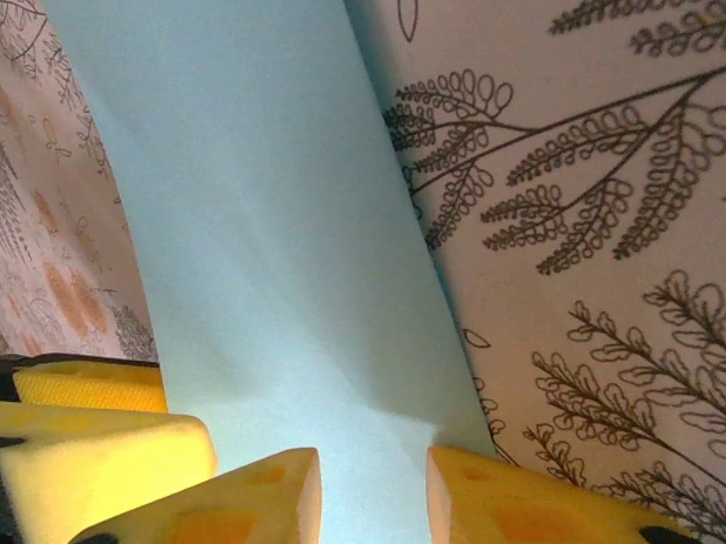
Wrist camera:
**Which is nearer in depth, the spot at column 92, row 404 or the spot at column 613, row 515?**
The closer one is the spot at column 613, row 515.

**Which is nearer in depth, the spot at column 10, row 501 or the spot at column 449, row 223?**
The closer one is the spot at column 449, row 223.

**Which is nearer in depth, the spot at column 685, row 64 or the spot at column 364, row 303?**
The closer one is the spot at column 685, row 64.

**Guess how far the spot at column 53, row 423 is from the lens.**
Depth: 0.114 m.

**How far is the spot at column 10, row 501 from the spot at column 613, row 515?**
roughly 0.101 m

**So how far is the spot at column 92, row 404 from the spot at column 53, row 423?**
~0.035 m

